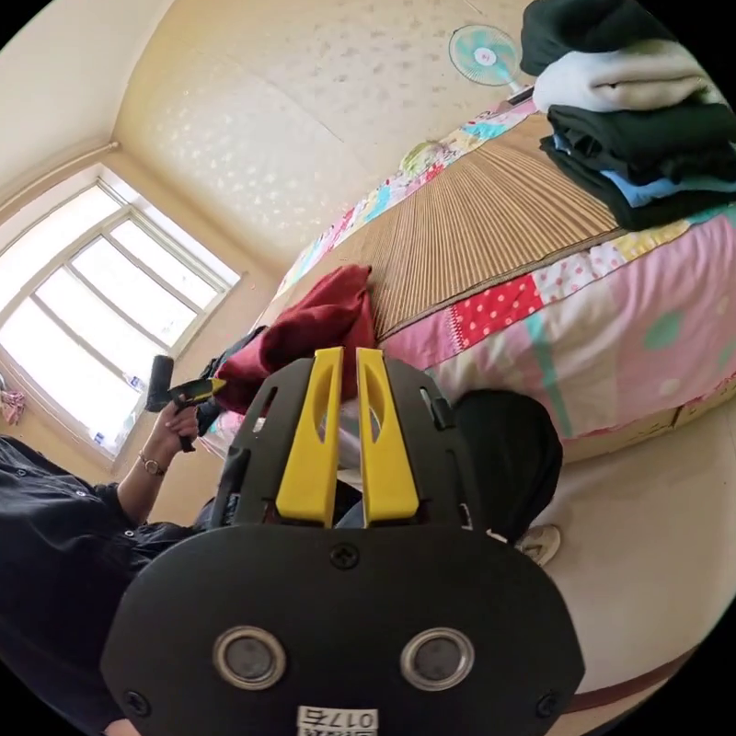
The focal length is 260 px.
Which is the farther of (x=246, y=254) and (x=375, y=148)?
(x=246, y=254)

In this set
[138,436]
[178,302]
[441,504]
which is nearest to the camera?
[441,504]

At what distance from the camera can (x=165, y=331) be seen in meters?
1.63

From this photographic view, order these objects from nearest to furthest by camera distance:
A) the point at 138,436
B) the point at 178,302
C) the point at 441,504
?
the point at 441,504
the point at 138,436
the point at 178,302

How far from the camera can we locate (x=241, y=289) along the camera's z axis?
2040 mm

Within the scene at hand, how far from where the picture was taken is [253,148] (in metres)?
1.40

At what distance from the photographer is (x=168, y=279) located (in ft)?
5.72

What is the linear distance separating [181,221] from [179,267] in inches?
17.33

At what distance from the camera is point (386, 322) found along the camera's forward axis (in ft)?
1.43

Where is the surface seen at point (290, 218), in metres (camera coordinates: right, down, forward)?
(-0.636, -1.264, 1.880)

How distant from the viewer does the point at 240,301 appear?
200.7 cm

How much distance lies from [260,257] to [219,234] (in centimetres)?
47.7

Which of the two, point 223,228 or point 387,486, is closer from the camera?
point 387,486

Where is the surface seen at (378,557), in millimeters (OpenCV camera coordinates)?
(3, 40, 46)

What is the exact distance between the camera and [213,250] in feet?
6.31

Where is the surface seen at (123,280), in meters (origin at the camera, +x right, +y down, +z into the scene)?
(-1.999, -0.717, 1.423)

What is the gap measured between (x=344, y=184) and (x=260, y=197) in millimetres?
744

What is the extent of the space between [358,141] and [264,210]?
993 mm

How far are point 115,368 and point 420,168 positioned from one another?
7.631 ft

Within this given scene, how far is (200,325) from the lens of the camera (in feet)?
5.72

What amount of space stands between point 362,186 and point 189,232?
158.7 cm

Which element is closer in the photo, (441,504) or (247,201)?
(441,504)

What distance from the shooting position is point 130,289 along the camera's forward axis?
1.46m
